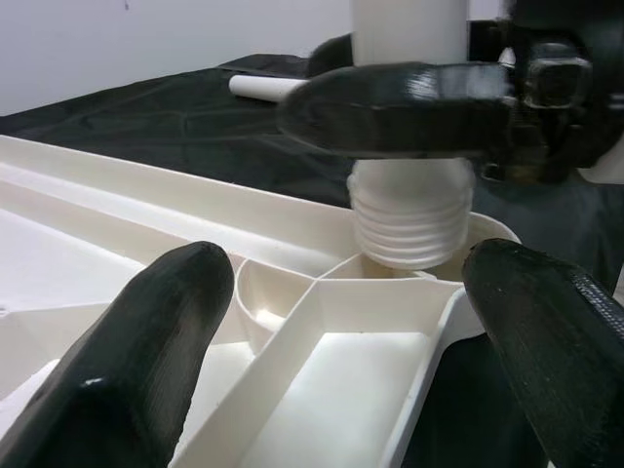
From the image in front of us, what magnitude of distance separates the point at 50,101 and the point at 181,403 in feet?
1.67

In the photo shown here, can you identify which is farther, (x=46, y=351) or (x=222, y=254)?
(x=46, y=351)

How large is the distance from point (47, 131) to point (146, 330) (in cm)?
42.6

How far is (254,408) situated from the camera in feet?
0.43

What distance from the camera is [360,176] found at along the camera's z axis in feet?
0.49

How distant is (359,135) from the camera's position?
0.10 m

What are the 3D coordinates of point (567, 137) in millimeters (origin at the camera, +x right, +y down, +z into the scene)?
(64, -23, 99)

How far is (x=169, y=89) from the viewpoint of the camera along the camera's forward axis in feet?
1.62

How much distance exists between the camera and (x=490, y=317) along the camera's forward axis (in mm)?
87

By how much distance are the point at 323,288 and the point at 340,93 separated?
0.08 metres

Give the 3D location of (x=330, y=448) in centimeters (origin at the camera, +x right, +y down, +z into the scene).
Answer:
(0.5, 7.0, 12.4)

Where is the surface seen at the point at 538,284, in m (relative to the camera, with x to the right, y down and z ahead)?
(0.040, 0.010, 0.070)

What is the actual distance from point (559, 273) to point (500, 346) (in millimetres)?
22

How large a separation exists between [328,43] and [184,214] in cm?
13.6

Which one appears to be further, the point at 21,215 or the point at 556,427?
the point at 21,215

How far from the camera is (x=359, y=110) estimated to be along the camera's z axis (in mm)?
100

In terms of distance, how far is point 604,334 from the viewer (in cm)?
5.9

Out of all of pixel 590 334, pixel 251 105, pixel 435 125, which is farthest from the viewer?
pixel 251 105

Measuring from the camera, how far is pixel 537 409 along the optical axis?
0.07 meters

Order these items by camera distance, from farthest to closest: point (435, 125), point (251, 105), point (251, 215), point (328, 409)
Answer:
point (251, 105), point (251, 215), point (328, 409), point (435, 125)

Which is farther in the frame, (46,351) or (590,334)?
(46,351)

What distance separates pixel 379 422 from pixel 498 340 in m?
0.06

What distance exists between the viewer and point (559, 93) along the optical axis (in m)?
0.09
